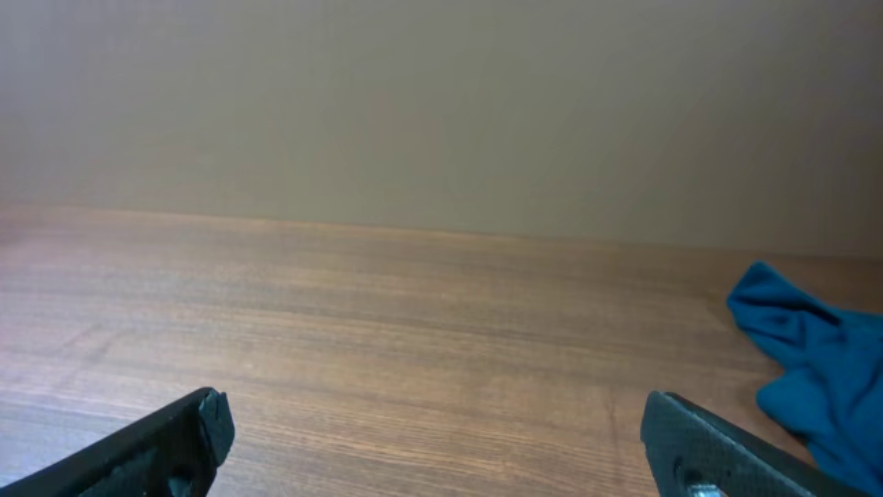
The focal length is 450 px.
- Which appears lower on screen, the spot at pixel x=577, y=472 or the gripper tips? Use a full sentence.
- The spot at pixel x=577, y=472 is lower in the photo.
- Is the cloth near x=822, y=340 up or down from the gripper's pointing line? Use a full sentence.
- In the gripper frame, pointing straight at the cloth near x=822, y=340 requires the gripper to move down.
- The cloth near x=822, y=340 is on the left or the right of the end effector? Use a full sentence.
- For alignment with the cloth near x=822, y=340, the direction of travel is right.
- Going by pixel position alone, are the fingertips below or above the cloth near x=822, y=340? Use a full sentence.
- The fingertips appear below the cloth near x=822, y=340 in the frame.
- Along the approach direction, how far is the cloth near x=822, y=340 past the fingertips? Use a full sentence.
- Only counting the approach direction, the cloth near x=822, y=340 is forward of the fingertip plane by 23.1 centimetres.
